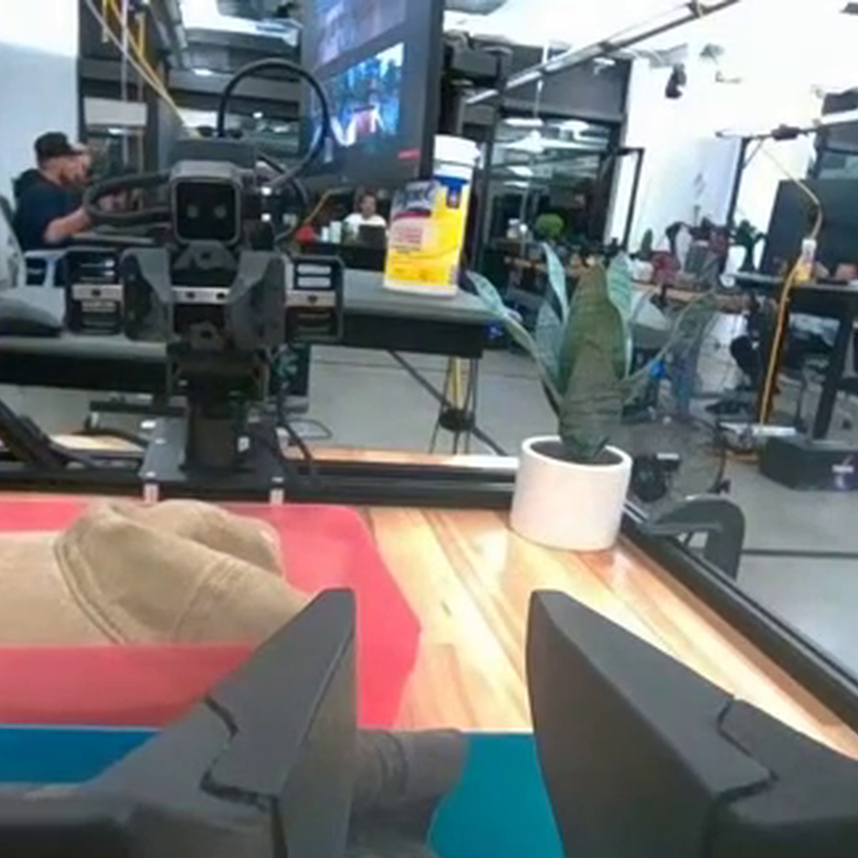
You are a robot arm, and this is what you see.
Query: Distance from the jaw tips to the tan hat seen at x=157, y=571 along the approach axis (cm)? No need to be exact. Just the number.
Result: 23
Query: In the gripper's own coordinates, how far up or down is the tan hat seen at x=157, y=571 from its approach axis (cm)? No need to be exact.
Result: down by 11
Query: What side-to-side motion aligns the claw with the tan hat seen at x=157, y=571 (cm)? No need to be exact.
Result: left by 10
